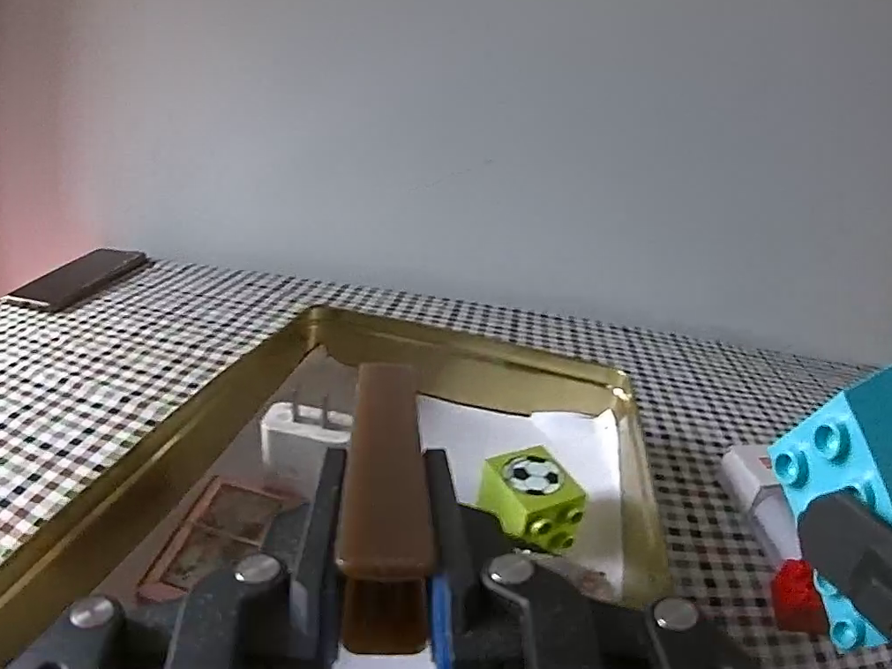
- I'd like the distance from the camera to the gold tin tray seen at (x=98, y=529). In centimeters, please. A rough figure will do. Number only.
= 17
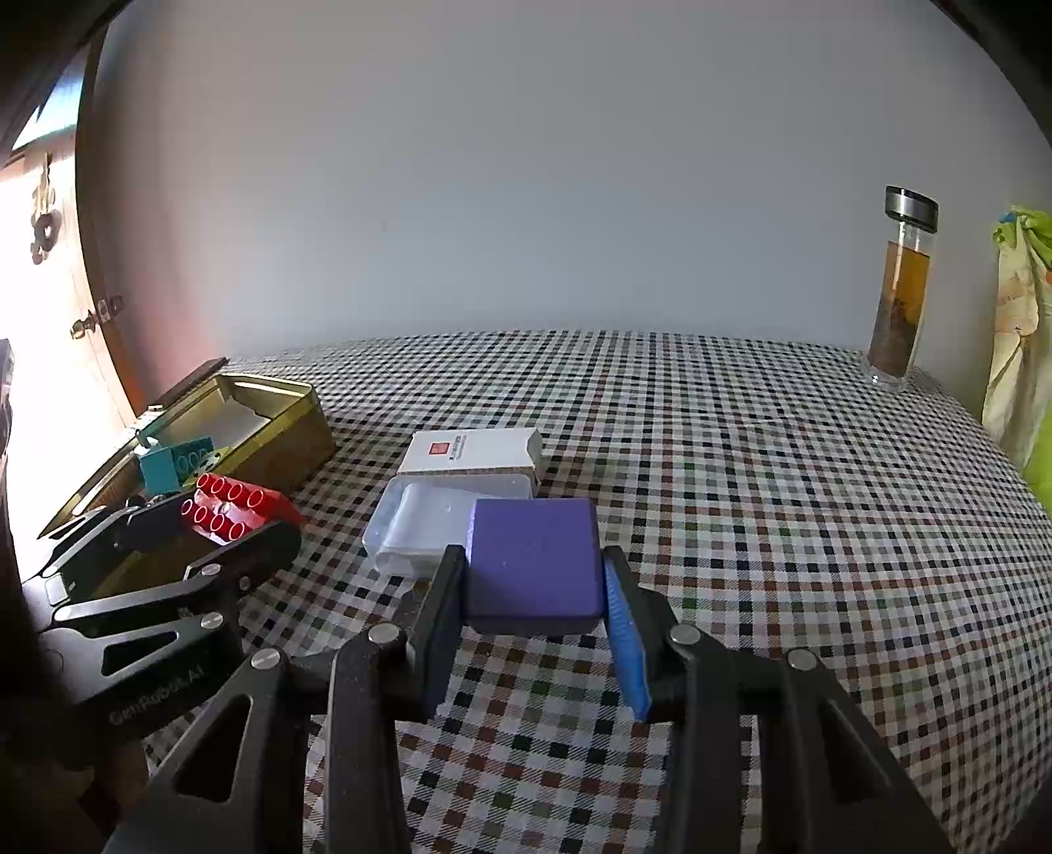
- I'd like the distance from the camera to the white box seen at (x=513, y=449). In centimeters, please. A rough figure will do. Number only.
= 22
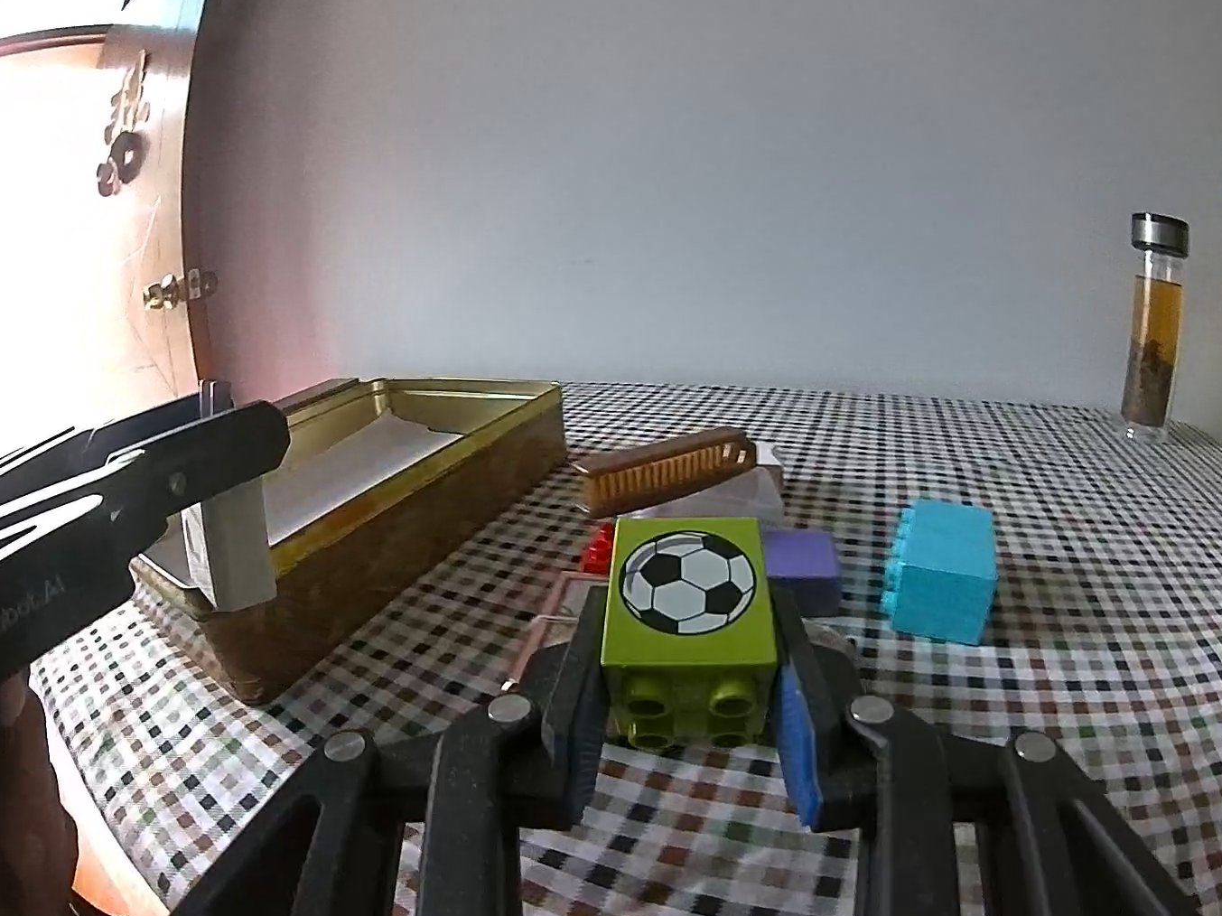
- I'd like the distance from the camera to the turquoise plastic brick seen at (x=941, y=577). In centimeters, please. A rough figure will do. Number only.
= 18
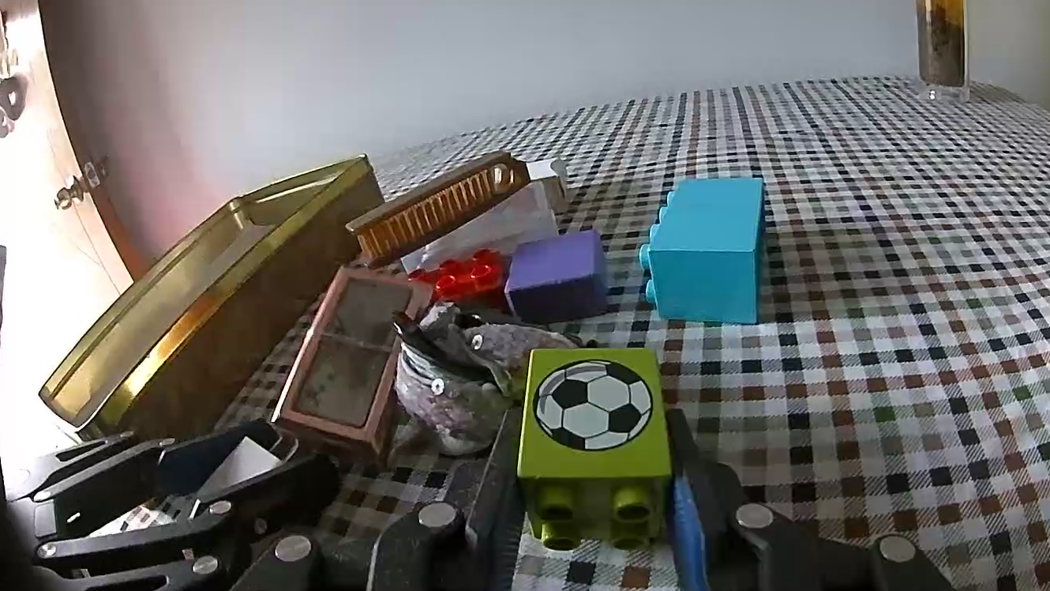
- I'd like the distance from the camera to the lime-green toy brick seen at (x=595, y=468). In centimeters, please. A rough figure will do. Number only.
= 9
